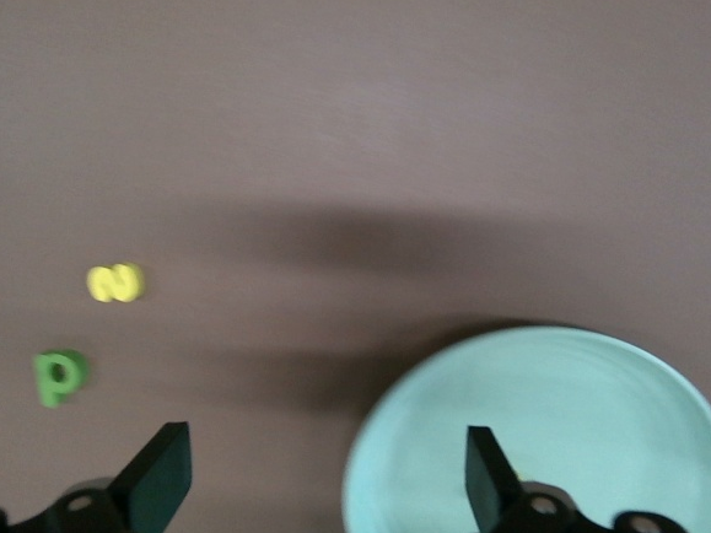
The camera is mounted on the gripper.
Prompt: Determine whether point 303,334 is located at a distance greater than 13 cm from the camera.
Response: Yes

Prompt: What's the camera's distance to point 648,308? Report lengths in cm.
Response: Roughly 24.2 cm

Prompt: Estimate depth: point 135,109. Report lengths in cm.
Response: Roughly 24.2 cm

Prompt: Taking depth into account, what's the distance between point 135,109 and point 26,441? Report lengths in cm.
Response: Roughly 20.7 cm

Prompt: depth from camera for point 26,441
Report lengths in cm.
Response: Roughly 28.4 cm

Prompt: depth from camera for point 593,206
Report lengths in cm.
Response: Roughly 23.5 cm

